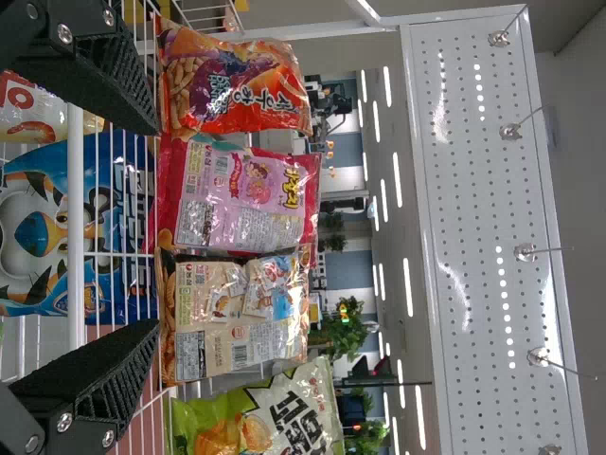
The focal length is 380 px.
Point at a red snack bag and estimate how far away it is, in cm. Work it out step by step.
Position in the image: (222, 87)
Endpoints: (161, 75), (300, 75)
Size in the image = 300 - 161 = 139 px
Real size ≈ 19.1 cm
Depth = focal length · real size / size in the image = 380 · 19.1 / 139 = 52.2 cm
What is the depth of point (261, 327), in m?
0.467
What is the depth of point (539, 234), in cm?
49.6
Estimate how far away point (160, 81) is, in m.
0.483
